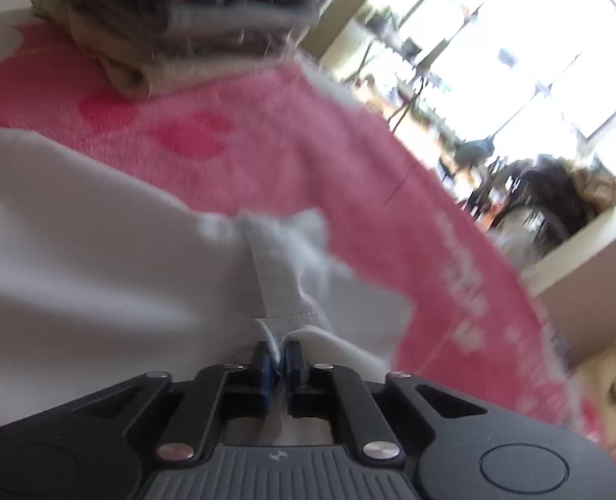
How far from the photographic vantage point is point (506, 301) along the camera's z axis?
0.367 metres

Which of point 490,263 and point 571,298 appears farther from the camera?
point 571,298

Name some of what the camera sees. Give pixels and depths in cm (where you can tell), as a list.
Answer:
- pink blanket (282, 145): 27.9 cm
- bright window (517, 37)

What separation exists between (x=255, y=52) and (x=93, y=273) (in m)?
0.274

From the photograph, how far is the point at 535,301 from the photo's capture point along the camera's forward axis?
438mm

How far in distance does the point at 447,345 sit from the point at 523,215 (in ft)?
5.415

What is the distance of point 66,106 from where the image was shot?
0.174m

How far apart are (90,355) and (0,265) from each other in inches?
2.14

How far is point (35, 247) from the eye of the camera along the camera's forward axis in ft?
0.374

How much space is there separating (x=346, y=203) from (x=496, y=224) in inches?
66.50

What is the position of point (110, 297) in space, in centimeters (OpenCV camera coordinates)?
(-8.0, 1.9, 12.5)

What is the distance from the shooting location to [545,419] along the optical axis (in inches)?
11.71

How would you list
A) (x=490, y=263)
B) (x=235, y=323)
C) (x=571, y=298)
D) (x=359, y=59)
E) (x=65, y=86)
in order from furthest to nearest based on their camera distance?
(x=359, y=59) → (x=571, y=298) → (x=490, y=263) → (x=65, y=86) → (x=235, y=323)

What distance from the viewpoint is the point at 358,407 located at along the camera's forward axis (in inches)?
2.82

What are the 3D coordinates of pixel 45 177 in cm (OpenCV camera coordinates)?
(-11.7, -3.5, 12.4)

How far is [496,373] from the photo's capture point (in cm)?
27.8

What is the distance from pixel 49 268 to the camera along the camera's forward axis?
0.115 meters

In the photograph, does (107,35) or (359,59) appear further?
(359,59)
